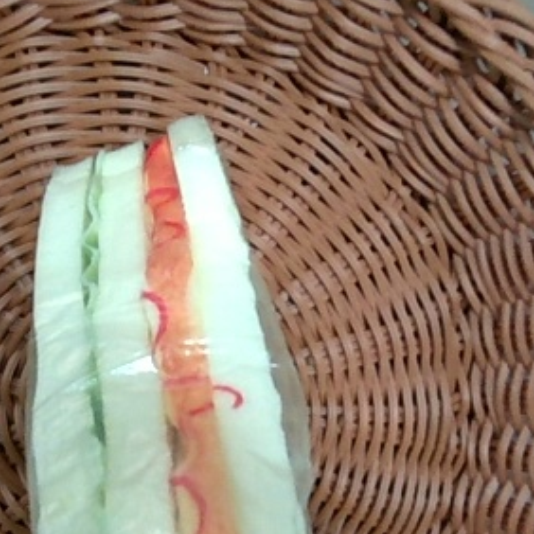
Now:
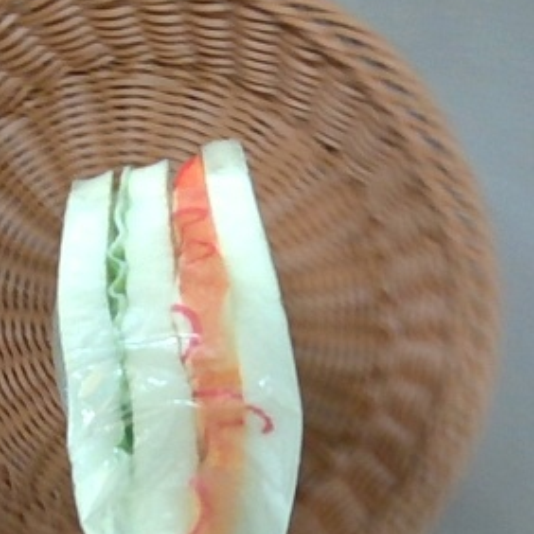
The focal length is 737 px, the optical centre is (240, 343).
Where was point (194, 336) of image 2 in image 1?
moved
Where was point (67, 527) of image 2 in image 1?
out of view
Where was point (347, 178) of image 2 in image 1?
[436, 244]
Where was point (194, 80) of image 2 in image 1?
[236, 72]
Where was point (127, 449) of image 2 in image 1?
moved
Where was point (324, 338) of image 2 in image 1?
[377, 462]
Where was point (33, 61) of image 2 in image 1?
out of view
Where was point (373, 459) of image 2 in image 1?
out of view
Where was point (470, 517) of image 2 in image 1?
out of view
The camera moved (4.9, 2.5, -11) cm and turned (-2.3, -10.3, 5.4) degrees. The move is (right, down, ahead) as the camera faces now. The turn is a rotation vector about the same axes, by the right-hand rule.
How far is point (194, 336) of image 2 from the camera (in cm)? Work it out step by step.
Match in image 1: it moved, so can't triangulate
Estimated depth ≈ 14.5 cm
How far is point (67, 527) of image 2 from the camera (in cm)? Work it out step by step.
Match in image 1: out of view, so can't triangulate
Estimated depth ≈ 35.2 cm
